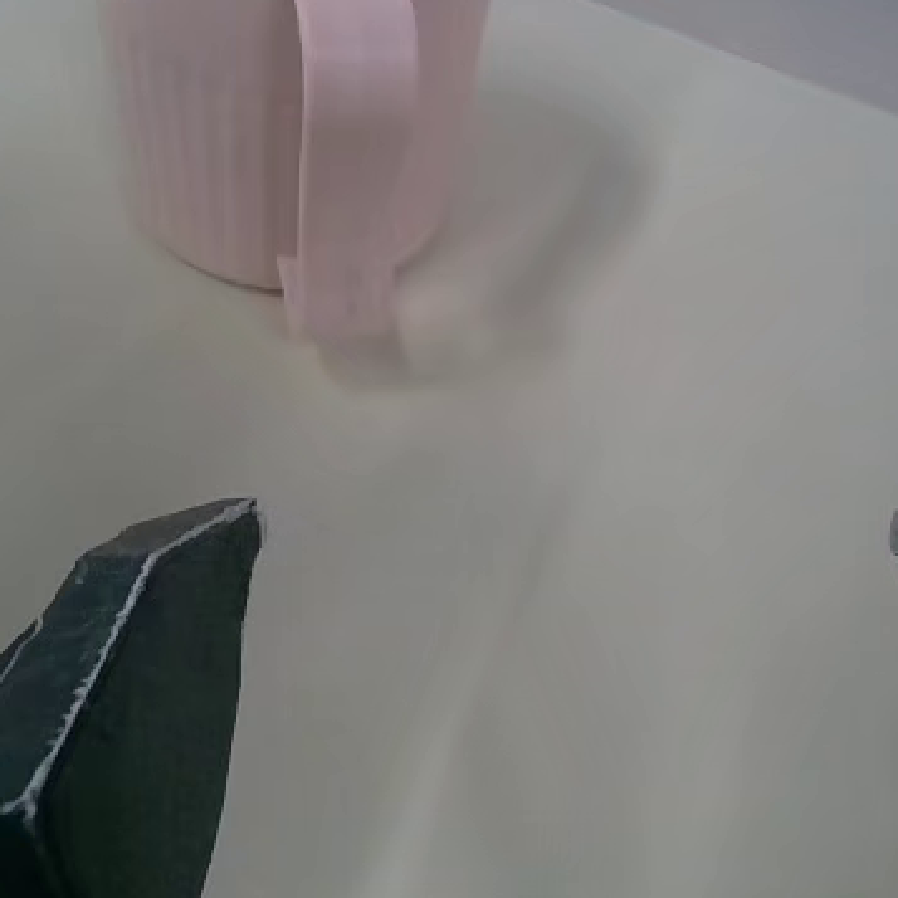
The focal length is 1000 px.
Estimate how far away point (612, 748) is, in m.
0.167
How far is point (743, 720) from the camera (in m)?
0.174
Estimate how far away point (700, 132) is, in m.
0.272
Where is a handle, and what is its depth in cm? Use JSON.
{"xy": [345, 127], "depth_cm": 15.1}
